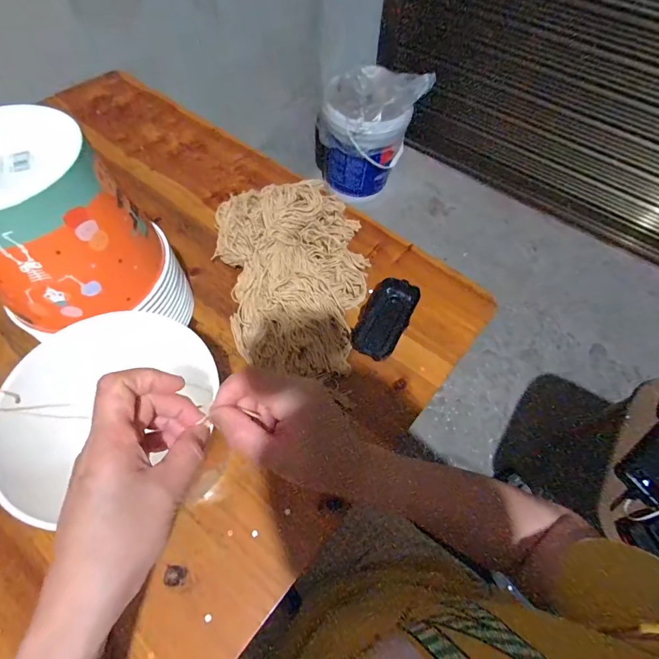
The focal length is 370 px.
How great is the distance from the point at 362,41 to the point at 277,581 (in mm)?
1663

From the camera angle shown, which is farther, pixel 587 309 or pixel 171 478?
pixel 587 309

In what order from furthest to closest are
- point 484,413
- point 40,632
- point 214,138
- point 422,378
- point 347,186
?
1. point 347,186
2. point 484,413
3. point 214,138
4. point 422,378
5. point 40,632

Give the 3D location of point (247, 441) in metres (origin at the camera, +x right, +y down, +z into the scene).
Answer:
(-0.057, 0.077, 0.258)

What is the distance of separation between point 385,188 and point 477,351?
74.1 centimetres

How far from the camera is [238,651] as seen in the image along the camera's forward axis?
32.0cm

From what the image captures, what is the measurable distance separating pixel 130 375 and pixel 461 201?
1.508 m

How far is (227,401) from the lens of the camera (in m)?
0.267

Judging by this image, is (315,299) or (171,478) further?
(315,299)

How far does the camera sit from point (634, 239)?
1290mm

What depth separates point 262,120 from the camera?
131.5cm

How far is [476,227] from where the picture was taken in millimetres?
1466

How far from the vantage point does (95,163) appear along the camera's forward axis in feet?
1.003

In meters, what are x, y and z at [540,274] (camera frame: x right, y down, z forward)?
(0.744, -0.192, 1.319)

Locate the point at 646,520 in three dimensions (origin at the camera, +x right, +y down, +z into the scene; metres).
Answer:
(0.510, 0.308, 0.604)

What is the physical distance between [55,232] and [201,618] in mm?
346

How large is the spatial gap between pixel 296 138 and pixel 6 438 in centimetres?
138.4

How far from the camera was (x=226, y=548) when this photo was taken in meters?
0.357

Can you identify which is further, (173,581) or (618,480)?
(618,480)

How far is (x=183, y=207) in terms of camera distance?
1.846 feet

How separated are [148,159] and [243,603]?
2.074 ft

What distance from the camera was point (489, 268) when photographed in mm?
1456

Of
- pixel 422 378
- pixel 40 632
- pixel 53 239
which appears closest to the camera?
pixel 40 632
